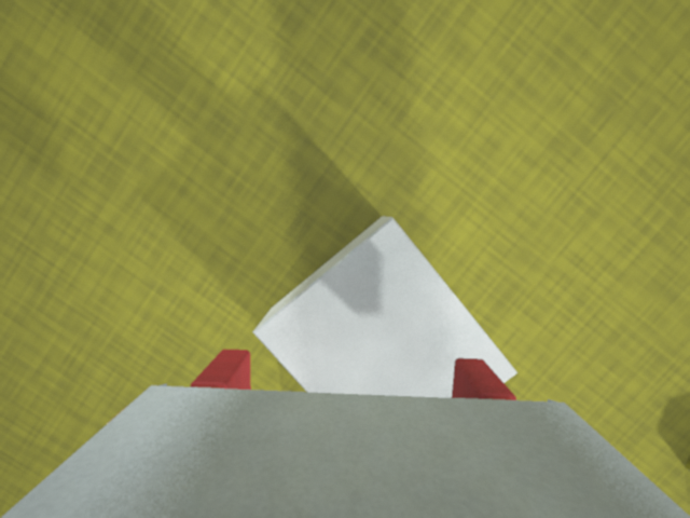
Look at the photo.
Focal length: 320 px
> How long would a straight line from the spot at pixel (397,227) to the box at pixel (376,323) be (cm)?
The distance separating the spot at pixel (397,227) and the box at pixel (376,323) is roughly 4.0 centimetres.
> Does the box at pixel (376,323) appear closer to the camera than the spot at pixel (604,152) in this picture? Write 1 for yes and 0 for no.
1
> Could you estimate how far the spot at pixel (621,41) is from the camera (cm)?
The camera sees the spot at pixel (621,41) at a depth of 15.1 centimetres.
> I want to know how far the spot at pixel (397,227) is from the camera. Report lengths in cm.
The camera is separated from the spot at pixel (397,227) by 12.7 centimetres.
> How far away from the viewer does the spot at pixel (675,478) sit (cm)?
The z-distance from the camera to the spot at pixel (675,478) is 18.3 centimetres.
